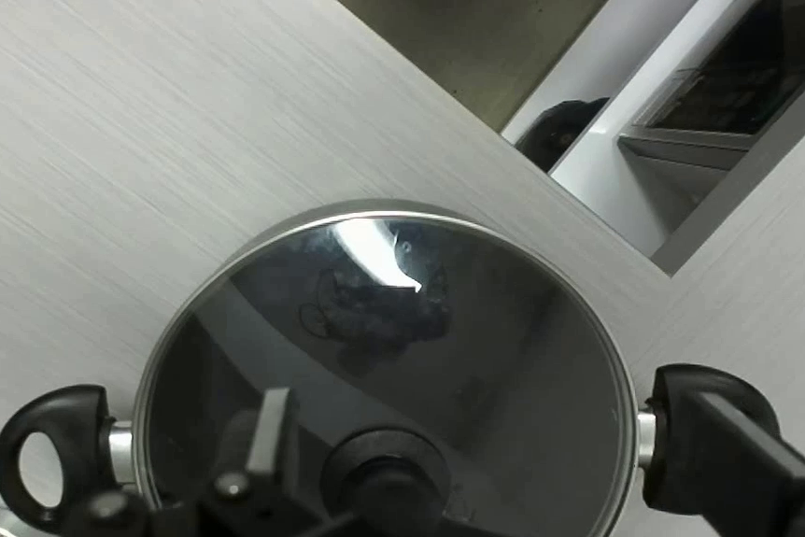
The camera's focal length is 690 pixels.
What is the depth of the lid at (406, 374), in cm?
33.0
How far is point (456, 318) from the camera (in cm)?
33.2
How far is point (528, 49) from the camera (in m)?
1.25
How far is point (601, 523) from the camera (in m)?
0.35
